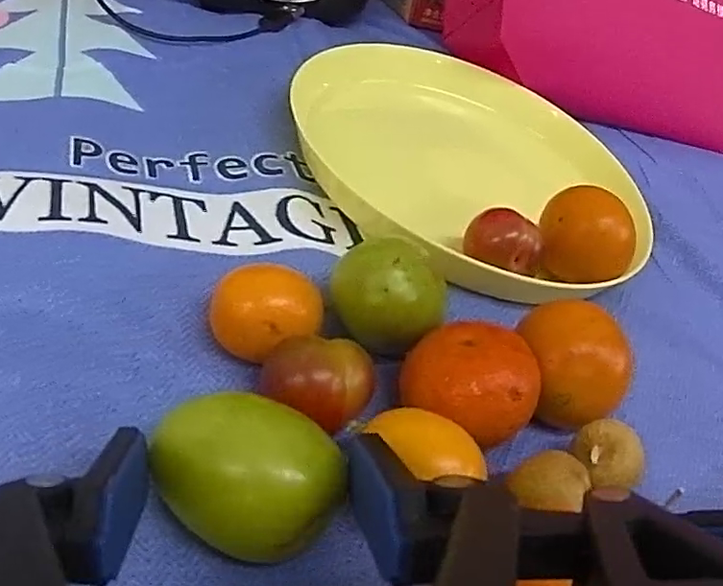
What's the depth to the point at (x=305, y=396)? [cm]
19.1 centimeters
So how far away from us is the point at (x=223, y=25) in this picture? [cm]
39.3 centimeters
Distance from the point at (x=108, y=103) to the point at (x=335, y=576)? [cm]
23.0 centimeters
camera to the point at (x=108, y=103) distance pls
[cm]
30.0 centimeters
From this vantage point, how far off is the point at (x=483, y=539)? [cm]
8.8 centimeters
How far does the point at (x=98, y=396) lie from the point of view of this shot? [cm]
18.6 centimeters
